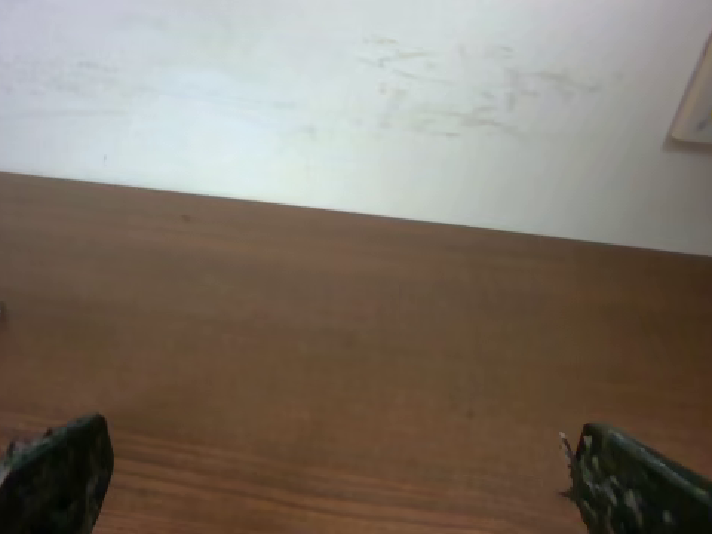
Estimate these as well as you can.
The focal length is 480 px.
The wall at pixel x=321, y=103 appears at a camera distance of 22.2 inches.
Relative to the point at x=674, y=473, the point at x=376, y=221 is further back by 21.1 inches.
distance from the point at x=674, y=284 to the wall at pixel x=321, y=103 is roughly 17.8 inches
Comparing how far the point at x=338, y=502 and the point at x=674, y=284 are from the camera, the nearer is the point at x=338, y=502.
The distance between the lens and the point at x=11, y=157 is 24.3 inches.
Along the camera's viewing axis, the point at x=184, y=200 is 23.6 inches out.
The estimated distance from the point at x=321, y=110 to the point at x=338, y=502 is 17.2 inches.
